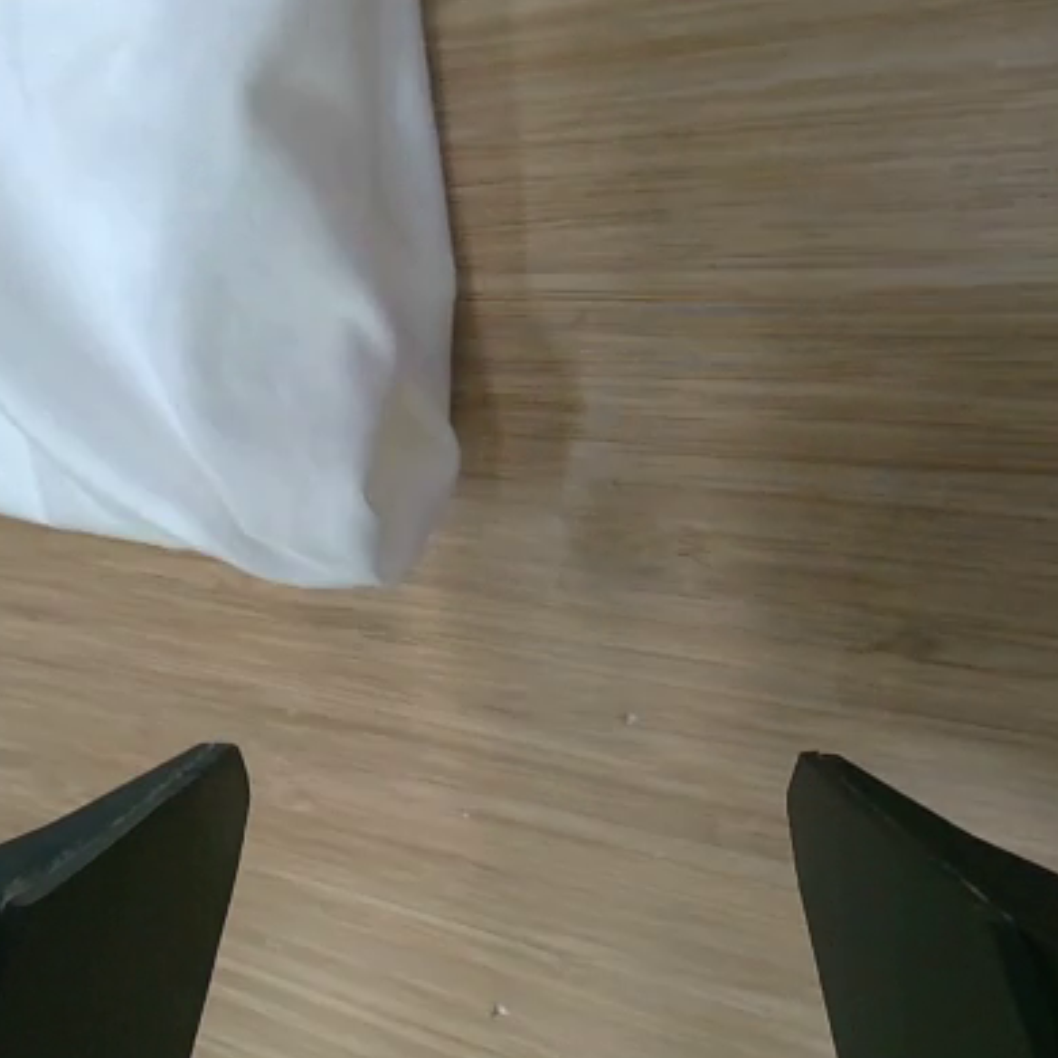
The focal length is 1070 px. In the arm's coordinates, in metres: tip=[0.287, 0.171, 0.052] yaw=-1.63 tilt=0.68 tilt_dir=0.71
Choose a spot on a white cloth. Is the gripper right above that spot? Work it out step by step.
White cloth: pixel (82, 261)
Where the gripper would land: (623, 673)
Gap right in the image: about -0.082 m
Gap up in the image: about 0.064 m
Image right, in the arm's axes = (cos(yaw), sin(yaw)) = (cos(-1.63), sin(-1.63)) = (-0.059, -0.998)
Image up, in the arm's axes = (-sin(yaw), cos(yaw)) = (0.998, -0.059)
Move = gap right * image right + gap up * image up = -0.082 * (-0.059, -0.998) + 0.064 * (0.998, -0.059) = (0.069, 0.078) m
New position = tip + move = (0.287, 0.171) + (0.069, 0.078) = (0.356, 0.249) m
Length of the move = sqrt(0.069^2 + 0.078^2) = 0.104 m
Lined up (within 0.02 m)? 0.104 >= 0.02, so no
